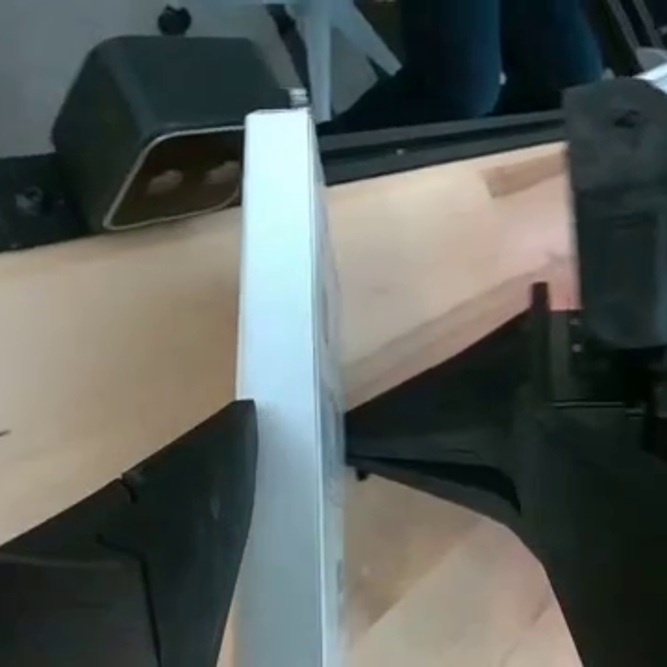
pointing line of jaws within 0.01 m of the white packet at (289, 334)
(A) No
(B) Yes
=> (A) No
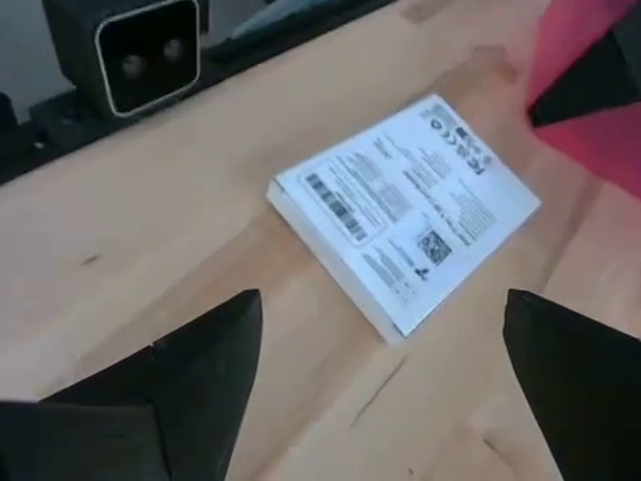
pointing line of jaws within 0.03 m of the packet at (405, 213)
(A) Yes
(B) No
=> (A) Yes
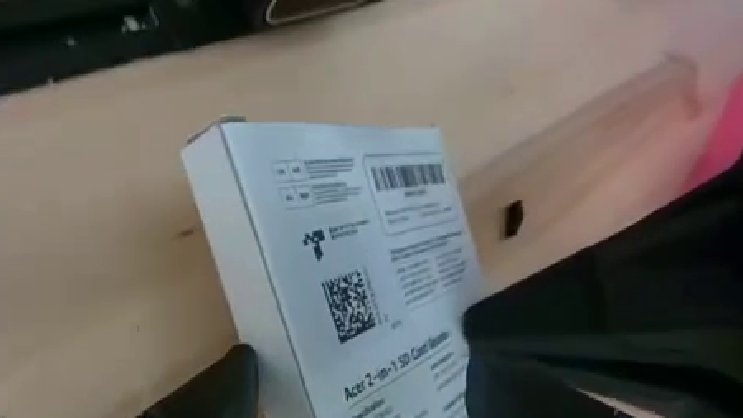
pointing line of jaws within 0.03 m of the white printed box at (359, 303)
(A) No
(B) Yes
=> (B) Yes
